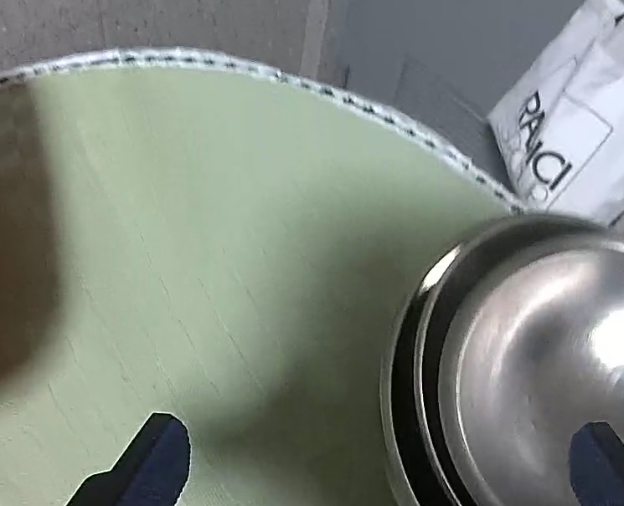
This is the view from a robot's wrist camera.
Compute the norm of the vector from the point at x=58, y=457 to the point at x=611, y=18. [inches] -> around 27.8 in
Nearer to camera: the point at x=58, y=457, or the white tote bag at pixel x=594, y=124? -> the point at x=58, y=457
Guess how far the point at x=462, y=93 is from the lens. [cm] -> around 83.9 cm
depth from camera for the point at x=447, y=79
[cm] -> around 85.2 cm
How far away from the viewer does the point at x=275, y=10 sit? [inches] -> around 36.4 in
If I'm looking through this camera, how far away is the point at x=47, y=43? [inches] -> around 26.6 in
